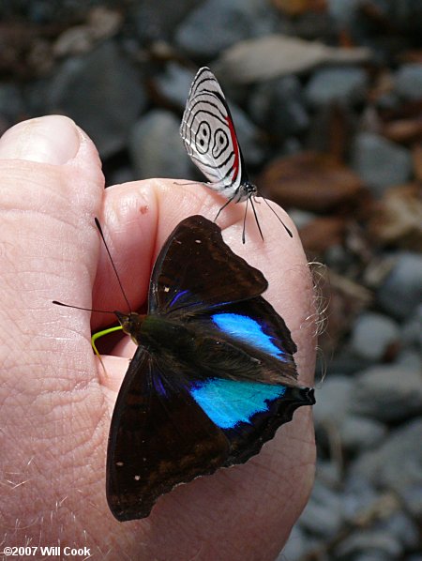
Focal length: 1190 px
Of the pair the dried leaf at 280,57 and the white butterfly with black stripes at 216,144, the one farther out is the dried leaf.
Edge to edge, the gray pebble at 98,96 spans 4.3 centimetres.
When sizing up the dried leaf at 280,57 and the white butterfly with black stripes at 216,144, the larger one is the dried leaf.
